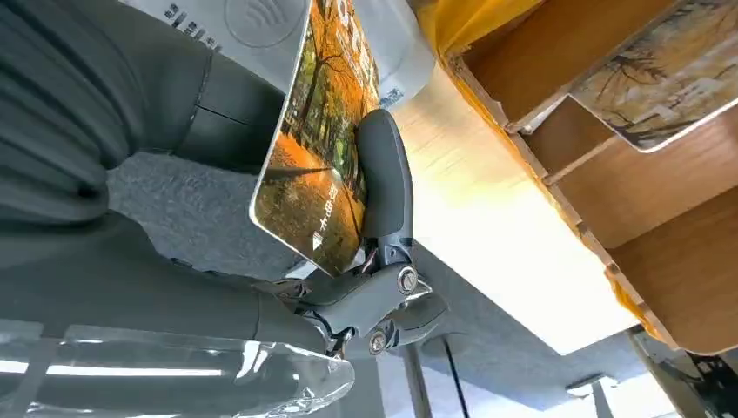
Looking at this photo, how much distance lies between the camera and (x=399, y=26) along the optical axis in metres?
0.16

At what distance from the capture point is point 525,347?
2360mm

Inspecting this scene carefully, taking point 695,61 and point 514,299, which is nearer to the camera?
point 695,61

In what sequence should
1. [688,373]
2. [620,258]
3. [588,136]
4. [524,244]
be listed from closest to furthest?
[588,136] → [620,258] → [524,244] → [688,373]

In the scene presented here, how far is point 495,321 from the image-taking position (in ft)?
6.74

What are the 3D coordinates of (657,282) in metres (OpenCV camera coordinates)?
(0.145, 0.036, 0.188)

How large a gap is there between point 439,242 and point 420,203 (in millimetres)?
50

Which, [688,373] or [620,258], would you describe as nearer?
[620,258]

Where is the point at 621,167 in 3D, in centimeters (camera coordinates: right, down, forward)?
(12.5, -2.2, 18.5)

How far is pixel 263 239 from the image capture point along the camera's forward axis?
131.7 cm

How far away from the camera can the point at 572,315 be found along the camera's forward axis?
43.2cm

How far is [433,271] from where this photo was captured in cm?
163.0

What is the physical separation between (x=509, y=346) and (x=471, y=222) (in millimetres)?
2298

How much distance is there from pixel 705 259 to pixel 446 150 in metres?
0.14

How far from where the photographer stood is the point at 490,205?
0.28m

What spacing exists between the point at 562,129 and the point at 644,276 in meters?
0.10

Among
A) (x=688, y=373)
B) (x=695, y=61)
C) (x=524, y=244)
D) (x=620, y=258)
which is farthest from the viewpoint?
(x=688, y=373)

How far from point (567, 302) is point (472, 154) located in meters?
0.26

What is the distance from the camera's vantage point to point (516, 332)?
7.164ft

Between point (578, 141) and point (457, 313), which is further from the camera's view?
point (457, 313)

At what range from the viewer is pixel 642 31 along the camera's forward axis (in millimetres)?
119

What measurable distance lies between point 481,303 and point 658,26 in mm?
1909

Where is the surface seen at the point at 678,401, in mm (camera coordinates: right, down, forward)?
(1402, 861, 1696)
